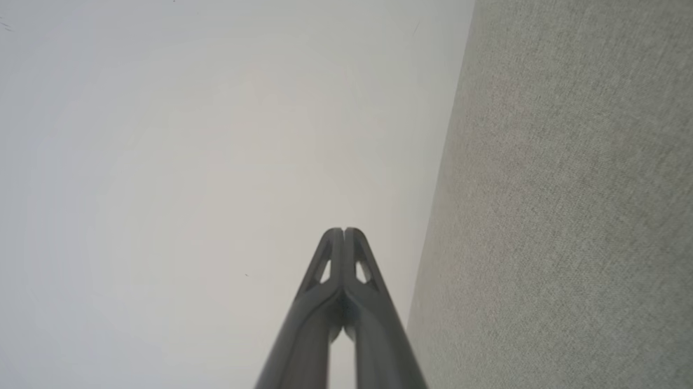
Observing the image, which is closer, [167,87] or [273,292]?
[167,87]

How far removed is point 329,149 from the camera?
58.1 centimetres

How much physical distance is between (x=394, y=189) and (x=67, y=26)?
557 millimetres

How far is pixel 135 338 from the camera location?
750 millimetres

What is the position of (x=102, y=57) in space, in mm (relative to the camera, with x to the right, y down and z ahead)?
(-362, -203, 486)

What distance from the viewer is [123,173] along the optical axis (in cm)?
58.1

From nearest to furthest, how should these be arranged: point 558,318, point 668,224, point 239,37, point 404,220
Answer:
point 668,224 → point 558,318 → point 239,37 → point 404,220

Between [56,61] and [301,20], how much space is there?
1.218 ft

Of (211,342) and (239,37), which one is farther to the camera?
(211,342)

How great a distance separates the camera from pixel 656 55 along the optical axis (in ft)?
0.428

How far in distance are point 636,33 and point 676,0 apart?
0.062ft

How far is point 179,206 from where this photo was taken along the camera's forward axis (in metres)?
0.619

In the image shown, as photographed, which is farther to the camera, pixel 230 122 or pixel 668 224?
pixel 230 122

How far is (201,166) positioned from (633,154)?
1.903 feet

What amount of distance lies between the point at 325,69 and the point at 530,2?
357mm

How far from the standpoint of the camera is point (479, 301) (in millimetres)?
296

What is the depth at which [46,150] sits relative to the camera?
55.0 centimetres

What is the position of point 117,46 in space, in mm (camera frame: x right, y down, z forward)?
(-337, -218, 481)

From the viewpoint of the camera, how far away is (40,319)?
0.703 metres

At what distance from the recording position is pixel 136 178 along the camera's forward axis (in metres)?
0.587

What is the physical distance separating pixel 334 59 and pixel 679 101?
45.9 centimetres

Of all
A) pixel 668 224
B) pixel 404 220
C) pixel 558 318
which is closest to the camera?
pixel 668 224

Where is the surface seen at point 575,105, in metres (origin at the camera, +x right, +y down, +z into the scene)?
(0.119, -0.046, 0.176)
